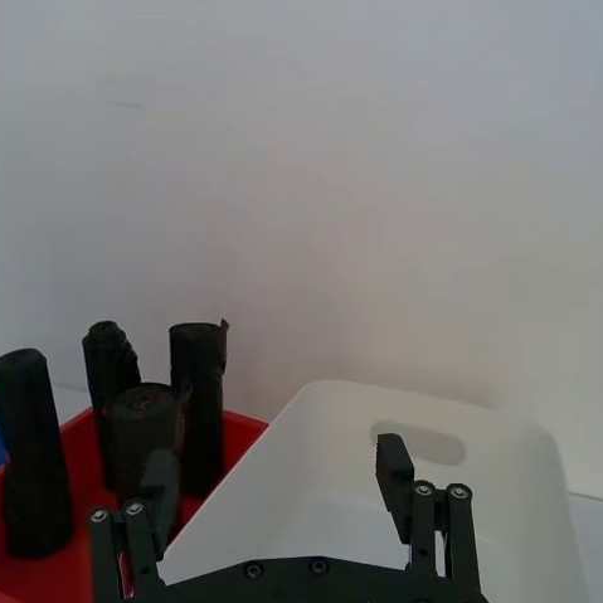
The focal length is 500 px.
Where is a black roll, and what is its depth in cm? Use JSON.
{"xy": [38, 521], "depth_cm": 37.2}
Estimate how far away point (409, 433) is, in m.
0.421
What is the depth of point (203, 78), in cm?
47.0
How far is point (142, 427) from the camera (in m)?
0.296
